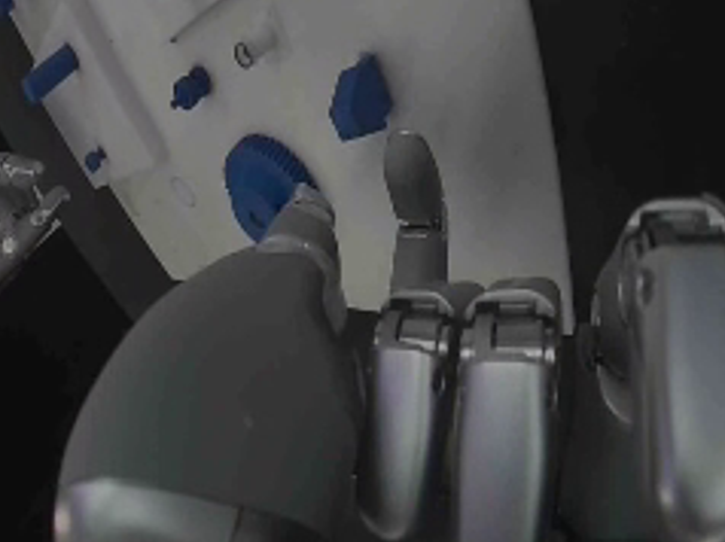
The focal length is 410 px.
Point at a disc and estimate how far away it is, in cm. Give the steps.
Position in the image: (266, 184)
Edge pixels: (232, 206), (292, 150)
Apparent span = √((292 − 232)² + (206 − 150)²) = 82 px
Actual span ≈ 4.1 cm
Distance from the camera = focal length × actual span / apparent span = 410 × 4.1 / 82 = 20.5 cm
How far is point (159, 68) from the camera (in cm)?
20.7
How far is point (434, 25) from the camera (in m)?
0.127
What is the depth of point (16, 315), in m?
0.919
